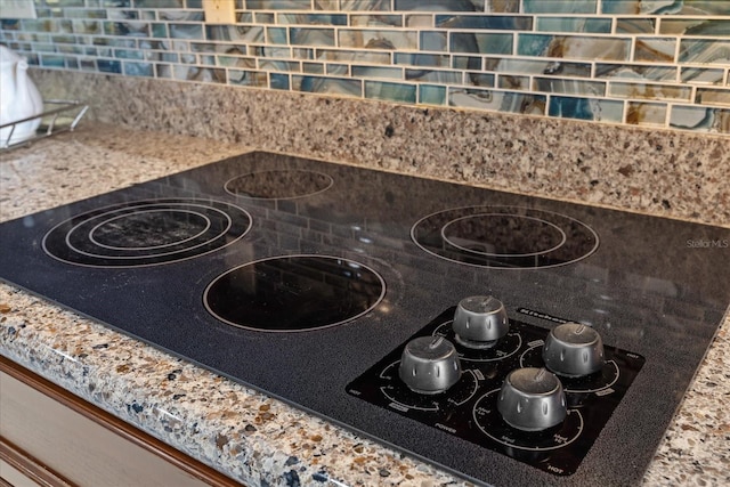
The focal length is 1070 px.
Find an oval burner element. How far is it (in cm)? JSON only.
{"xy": [146, 233], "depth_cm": 125.2}
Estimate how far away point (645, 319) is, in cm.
101.6
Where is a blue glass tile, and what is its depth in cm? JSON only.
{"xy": [496, 100], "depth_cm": 132.4}
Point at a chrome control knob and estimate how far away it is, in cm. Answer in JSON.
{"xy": [532, 399], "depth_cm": 86.4}
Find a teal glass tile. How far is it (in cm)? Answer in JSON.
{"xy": [574, 47], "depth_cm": 125.0}
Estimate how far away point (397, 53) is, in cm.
139.5
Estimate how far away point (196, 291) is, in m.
1.09
